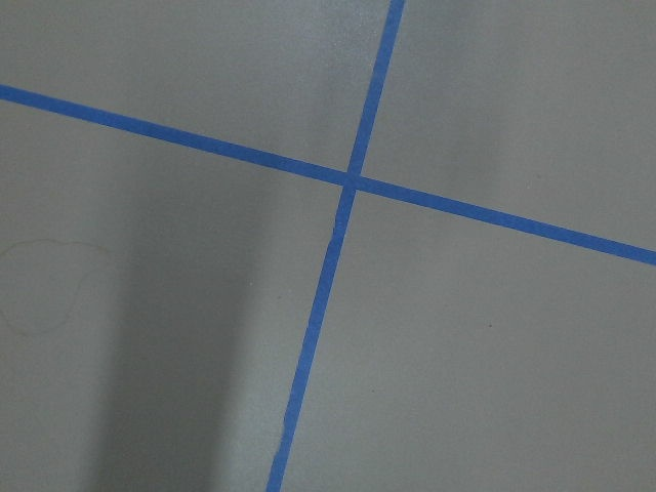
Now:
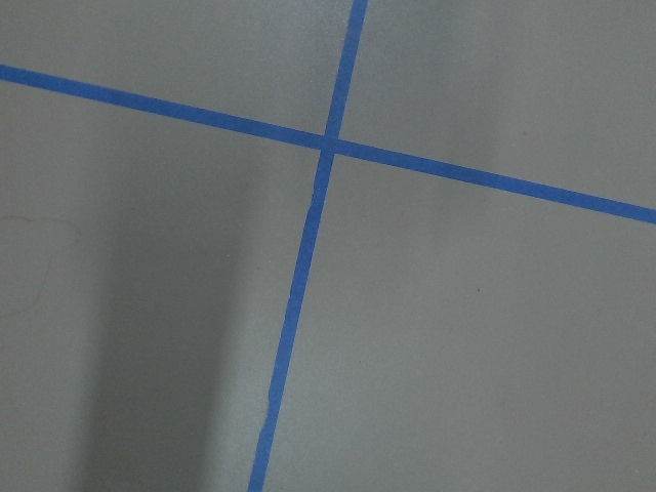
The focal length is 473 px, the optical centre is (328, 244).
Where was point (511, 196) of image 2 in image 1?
[524, 236]
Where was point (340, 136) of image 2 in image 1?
[363, 174]
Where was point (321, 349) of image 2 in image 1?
[336, 377]
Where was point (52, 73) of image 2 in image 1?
[90, 104]
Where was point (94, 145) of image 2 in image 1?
[127, 174]
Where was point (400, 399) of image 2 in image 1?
[410, 428]
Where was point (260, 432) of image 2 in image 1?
[275, 455]
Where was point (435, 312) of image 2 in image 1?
[447, 345]
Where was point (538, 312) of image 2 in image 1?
[547, 348]
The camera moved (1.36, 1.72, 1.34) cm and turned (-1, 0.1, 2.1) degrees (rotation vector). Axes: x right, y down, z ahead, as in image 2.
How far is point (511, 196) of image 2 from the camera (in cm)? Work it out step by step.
In image 1: (524, 236)
Lens distortion: small
Corrected for the turn = (524, 236) rotated by (1, -0.1, -2.1) degrees = (523, 221)
Shift in y = 221 - 196 = 25 px
Pixels from centre = 221 - 244 = -23 px
Depth = (focal length · move down - pixels from centre · move ahead) / shift = (473 · 1.72 - (-23) · 1.34) / 25 = (813.56 - (-30.82)) / 25 = 844.38 / 25 = 33.8 cm
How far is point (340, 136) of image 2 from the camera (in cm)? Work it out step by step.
In image 1: (363, 174)
Lens distortion: small
Corrected for the turn = (363, 174) rotated by (1, -0.1, -2.1) degrees = (360, 164)
Shift in y = 164 - 136 = 28 px
Pixels from centre = 164 - 244 = -80 px
Depth = (focal length · move down - pixels from centre · move ahead) / shift = (473 · 1.72 - (-80) · 1.34) / 28 = (813.56 - (-107.2)) / 28 = 920.76 / 28 = 32.9 cm
